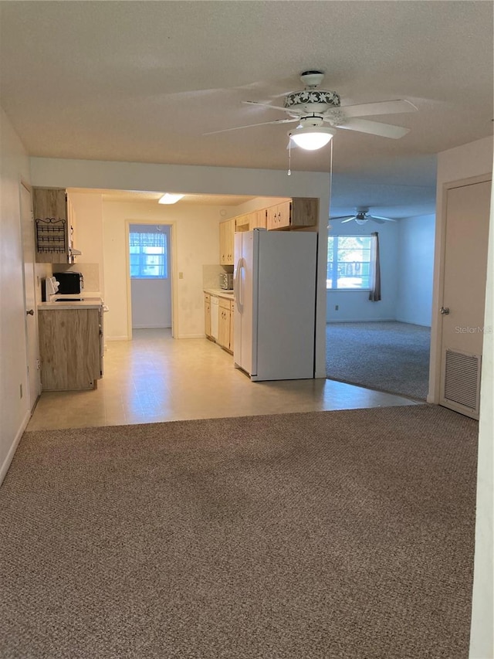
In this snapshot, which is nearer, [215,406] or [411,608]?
[411,608]

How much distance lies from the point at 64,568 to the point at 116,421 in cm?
220

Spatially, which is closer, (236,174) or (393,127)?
(393,127)

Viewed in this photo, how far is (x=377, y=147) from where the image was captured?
4.53 metres

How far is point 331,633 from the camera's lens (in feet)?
6.18

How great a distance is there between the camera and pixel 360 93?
315 centimetres

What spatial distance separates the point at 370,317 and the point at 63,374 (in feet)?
28.7

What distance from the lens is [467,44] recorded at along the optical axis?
96.3 inches

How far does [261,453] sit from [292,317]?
8.64ft

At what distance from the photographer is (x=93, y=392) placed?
5453 mm

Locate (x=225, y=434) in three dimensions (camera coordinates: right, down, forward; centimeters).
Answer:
(-17, 86, 410)

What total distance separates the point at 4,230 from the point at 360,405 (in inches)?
137

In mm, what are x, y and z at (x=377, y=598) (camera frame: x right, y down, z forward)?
(540, 1116, 2086)

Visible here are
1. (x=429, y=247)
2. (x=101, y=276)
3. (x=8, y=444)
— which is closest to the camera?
(x=8, y=444)

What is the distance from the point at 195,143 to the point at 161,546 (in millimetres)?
3370

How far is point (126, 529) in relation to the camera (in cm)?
261

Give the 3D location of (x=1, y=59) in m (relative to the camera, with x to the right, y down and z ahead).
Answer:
(-1.29, -1.42, 2.64)

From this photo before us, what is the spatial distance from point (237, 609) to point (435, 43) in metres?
2.71

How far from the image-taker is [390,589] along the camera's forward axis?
7.03 feet

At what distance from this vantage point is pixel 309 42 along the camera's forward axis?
240cm

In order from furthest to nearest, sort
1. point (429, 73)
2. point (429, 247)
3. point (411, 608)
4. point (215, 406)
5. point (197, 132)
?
point (429, 247) > point (215, 406) > point (197, 132) > point (429, 73) > point (411, 608)

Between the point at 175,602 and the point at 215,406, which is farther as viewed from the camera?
the point at 215,406

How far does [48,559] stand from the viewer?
7.66ft
